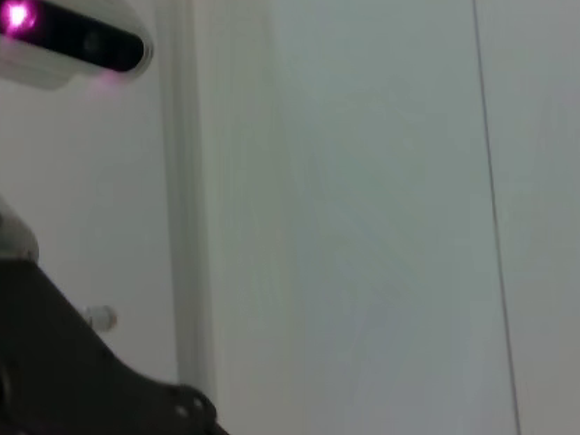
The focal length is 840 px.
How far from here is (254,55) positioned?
3.142 ft

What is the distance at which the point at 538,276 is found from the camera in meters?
0.57

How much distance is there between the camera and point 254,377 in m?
1.02

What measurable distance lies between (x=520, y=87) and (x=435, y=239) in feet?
0.50

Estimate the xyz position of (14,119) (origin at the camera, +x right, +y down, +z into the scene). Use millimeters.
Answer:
(-417, -150, 1322)

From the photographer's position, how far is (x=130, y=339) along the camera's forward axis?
4.270ft

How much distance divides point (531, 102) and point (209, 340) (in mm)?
698

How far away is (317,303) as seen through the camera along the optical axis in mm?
860

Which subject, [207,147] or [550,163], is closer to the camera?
[550,163]

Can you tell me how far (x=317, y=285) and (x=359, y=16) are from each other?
27.3cm

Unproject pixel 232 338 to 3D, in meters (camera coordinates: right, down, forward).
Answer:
(-0.073, 0.153, 1.081)

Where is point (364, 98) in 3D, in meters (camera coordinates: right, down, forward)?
(0.067, -0.107, 0.754)

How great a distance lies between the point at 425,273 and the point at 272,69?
0.34 metres

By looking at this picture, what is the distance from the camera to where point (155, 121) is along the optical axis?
1.28m

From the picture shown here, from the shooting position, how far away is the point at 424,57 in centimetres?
66.9

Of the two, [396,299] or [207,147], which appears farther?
[207,147]

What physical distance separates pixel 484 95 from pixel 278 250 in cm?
38.4

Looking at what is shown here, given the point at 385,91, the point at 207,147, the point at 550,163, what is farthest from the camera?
the point at 207,147

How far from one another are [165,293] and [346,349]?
20.97 inches

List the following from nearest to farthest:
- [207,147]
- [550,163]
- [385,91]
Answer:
[550,163] → [385,91] → [207,147]

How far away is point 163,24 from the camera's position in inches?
48.97

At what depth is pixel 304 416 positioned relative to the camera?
901 mm

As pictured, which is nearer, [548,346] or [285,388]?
[548,346]
